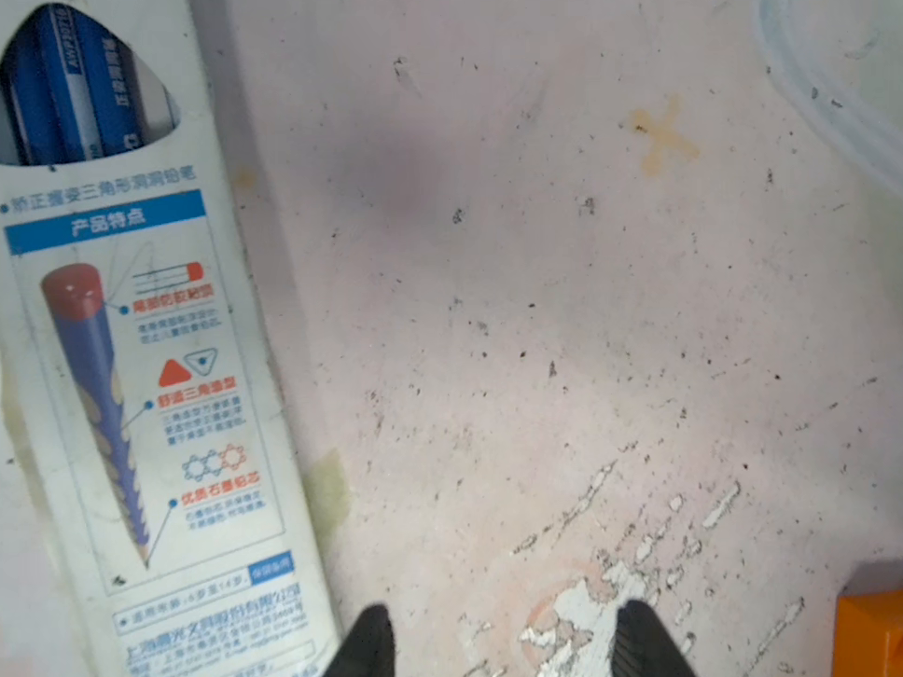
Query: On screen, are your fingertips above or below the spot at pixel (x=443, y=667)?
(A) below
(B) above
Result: B
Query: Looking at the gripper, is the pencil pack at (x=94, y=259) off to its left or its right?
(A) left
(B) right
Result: A
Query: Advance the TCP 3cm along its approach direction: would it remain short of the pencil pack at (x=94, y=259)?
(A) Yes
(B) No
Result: A
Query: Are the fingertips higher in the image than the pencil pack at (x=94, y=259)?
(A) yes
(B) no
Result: B
